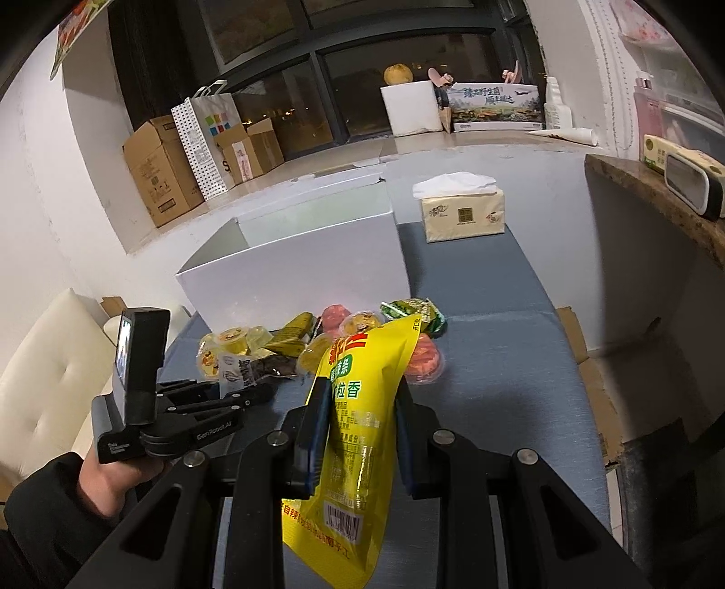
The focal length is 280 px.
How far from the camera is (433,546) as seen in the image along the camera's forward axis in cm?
13.3

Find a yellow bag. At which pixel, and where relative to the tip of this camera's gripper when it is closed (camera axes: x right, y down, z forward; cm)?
[358,422], offset (-0.1, 0.1, -3.8)

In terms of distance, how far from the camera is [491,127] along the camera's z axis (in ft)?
2.027

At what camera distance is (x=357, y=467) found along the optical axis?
8.4 cm

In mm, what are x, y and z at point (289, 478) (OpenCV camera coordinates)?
(-18, 45, 64)

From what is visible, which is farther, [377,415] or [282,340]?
[282,340]

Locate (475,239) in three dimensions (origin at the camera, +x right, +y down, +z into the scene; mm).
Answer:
(187, -117, 406)

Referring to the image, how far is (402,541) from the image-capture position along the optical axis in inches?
5.59

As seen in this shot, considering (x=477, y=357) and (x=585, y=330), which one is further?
(x=585, y=330)

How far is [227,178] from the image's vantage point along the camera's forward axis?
821 mm

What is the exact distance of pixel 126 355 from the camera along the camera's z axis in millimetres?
133

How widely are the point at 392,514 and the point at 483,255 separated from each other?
1.132 ft

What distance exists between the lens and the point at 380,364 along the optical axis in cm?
10.3

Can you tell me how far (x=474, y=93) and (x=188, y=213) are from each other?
980 millimetres

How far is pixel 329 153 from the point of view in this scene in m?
0.782

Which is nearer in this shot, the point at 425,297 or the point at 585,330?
the point at 425,297

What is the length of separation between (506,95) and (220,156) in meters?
0.950

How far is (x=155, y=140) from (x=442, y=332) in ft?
3.377

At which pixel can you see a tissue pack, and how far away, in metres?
(462, 213), 0.386 metres
